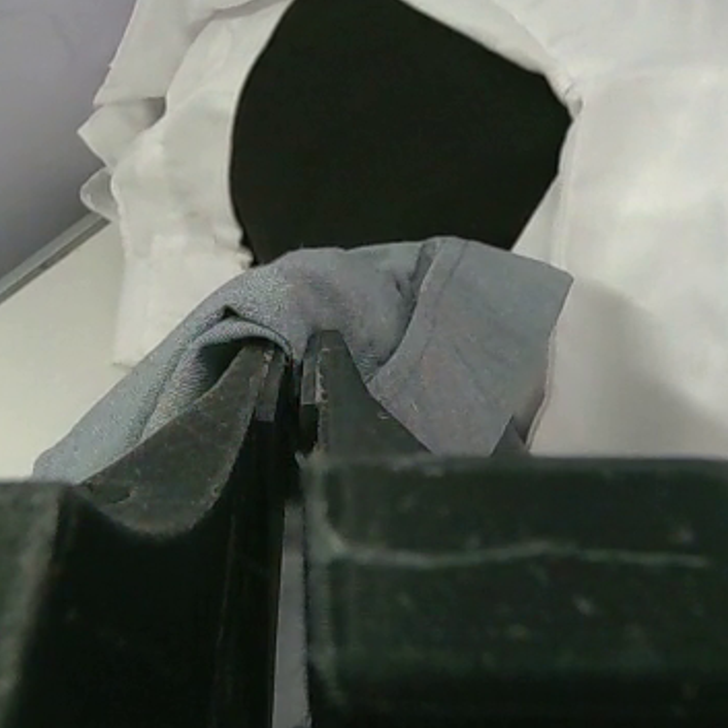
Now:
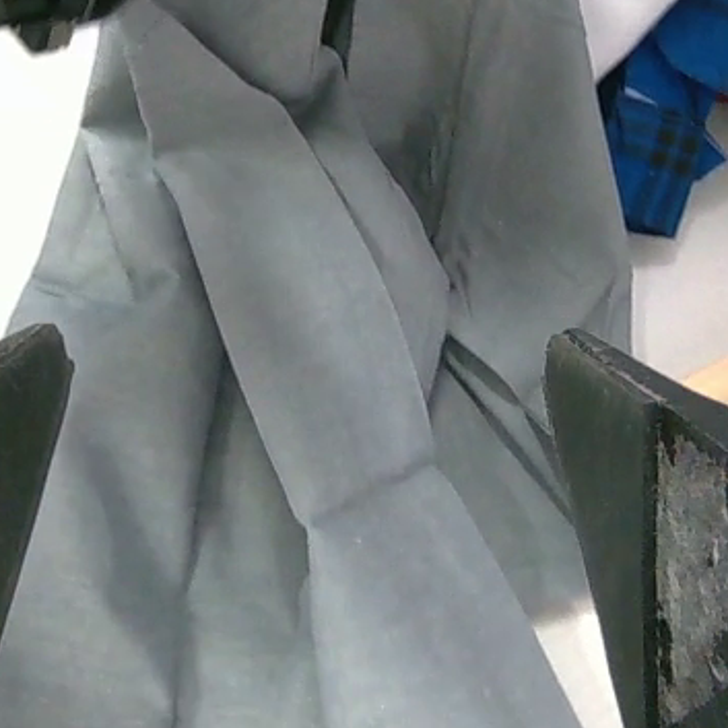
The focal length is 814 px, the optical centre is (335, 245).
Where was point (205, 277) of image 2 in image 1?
out of view
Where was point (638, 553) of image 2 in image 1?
on the gripper
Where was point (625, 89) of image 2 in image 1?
hidden
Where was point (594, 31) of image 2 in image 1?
hidden
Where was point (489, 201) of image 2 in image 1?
out of view
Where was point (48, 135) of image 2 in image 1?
out of view
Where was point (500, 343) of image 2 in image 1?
out of view
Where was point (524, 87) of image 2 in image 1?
hidden
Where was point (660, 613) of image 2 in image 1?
on the gripper
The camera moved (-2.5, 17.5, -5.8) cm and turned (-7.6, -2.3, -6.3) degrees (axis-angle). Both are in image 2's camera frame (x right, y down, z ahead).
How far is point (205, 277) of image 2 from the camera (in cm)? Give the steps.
In image 1: out of view, so can't triangulate
Estimated depth ~ 28.8 cm
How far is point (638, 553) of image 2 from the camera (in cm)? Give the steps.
In image 1: it moves with the camera, so can't triangulate
Estimated depth ~ 10.5 cm
